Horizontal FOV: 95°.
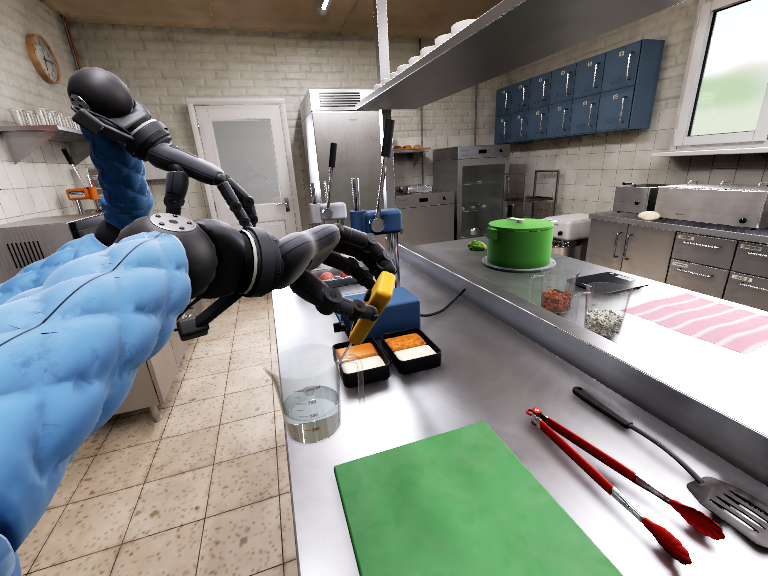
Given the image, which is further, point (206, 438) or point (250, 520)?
point (206, 438)

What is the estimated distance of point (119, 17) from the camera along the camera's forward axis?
9.698ft

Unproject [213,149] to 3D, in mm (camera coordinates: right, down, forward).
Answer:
(-1694, -1376, 3497)

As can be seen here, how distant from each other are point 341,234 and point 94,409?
28.5 cm

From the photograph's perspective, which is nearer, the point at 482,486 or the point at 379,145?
the point at 482,486

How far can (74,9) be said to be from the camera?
2.77 m

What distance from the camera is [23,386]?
0.13 meters

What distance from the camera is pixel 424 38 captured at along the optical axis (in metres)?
3.89

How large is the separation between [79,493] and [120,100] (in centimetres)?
197.9

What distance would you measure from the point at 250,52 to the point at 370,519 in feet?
13.66

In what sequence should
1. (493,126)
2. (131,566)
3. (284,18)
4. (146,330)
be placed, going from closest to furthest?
(146,330)
(131,566)
(284,18)
(493,126)

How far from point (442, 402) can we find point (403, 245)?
1159 mm

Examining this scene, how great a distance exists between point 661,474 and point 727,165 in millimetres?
2989

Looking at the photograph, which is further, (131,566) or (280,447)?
(280,447)

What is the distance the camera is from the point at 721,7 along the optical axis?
2286 millimetres

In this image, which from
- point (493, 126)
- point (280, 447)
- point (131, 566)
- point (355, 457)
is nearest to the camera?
point (355, 457)

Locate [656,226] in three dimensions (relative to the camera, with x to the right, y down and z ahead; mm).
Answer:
(1817, -410, 2346)

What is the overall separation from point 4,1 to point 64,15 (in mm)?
805

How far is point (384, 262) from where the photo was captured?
1.407 ft

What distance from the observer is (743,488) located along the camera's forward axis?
0.50 m

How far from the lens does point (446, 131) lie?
169.18 inches

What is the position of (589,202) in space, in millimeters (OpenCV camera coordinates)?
(2073, -862, 3549)

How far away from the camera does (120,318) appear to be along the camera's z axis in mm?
181
